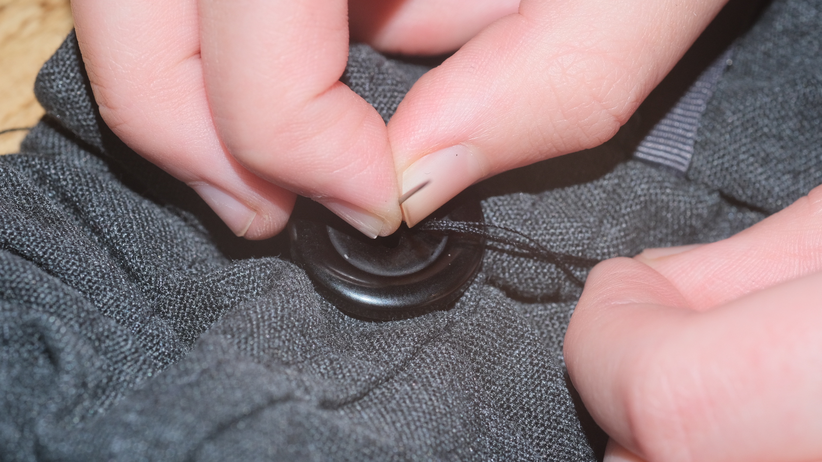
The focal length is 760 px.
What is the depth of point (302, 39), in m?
0.09
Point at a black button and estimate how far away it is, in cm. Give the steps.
Location: (385, 262)
Edge pixels: (292, 256), (477, 267)
Apparent size = √((477 − 292)² + (267 − 256)²) = 185 px
Actual size ≈ 2.5 cm
Depth = focal length × actual size ÷ apparent size = 760 × 2.5 ÷ 185 = 10.3 cm
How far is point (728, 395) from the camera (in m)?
0.08
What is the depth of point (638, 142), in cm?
11.6
